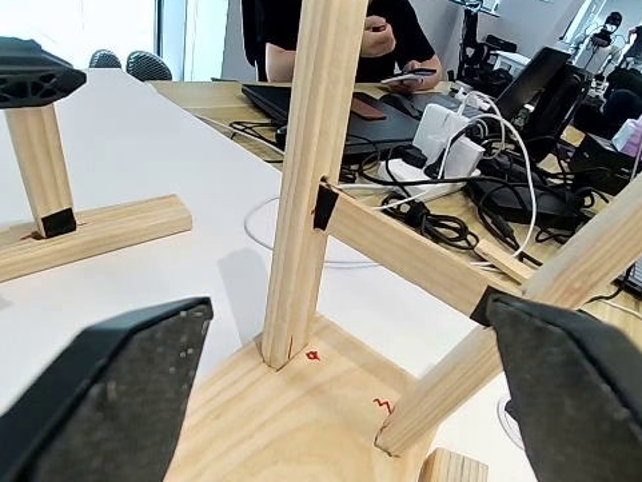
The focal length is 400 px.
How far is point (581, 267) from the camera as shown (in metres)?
0.165

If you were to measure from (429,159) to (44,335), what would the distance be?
1.841 ft

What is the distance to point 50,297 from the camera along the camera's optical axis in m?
0.297

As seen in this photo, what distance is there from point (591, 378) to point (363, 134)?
2.301 feet

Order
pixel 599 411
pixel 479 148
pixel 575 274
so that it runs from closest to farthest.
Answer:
1. pixel 599 411
2. pixel 575 274
3. pixel 479 148

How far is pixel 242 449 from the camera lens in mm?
211

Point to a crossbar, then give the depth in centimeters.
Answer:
(42, 167), 28.5 centimeters

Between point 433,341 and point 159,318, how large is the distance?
31.6cm

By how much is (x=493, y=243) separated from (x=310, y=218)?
0.426m

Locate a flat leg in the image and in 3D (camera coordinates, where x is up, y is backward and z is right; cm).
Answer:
(72, 232), at (0.5, -33.1, -19.1)

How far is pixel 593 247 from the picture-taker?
0.162 m

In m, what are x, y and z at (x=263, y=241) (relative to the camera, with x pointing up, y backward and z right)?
(-0.001, -0.417, -0.058)

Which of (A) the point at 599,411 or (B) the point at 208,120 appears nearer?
(A) the point at 599,411

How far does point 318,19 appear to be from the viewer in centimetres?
19.1

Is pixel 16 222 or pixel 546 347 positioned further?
pixel 16 222

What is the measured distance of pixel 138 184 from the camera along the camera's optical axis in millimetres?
441

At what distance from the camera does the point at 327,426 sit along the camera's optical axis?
9.19 inches

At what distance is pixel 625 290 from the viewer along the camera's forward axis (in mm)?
557

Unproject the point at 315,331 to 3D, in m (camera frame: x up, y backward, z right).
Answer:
(-0.067, -0.295, -0.004)
